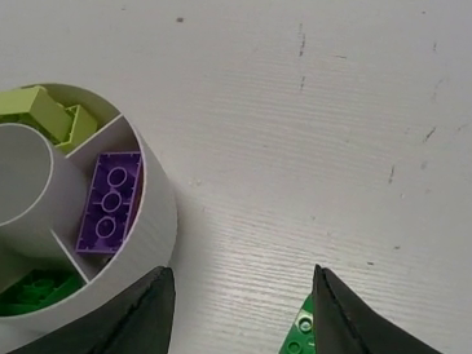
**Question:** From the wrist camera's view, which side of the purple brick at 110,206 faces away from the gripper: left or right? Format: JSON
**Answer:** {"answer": "left"}

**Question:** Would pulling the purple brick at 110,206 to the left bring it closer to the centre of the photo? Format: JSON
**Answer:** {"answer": "no"}

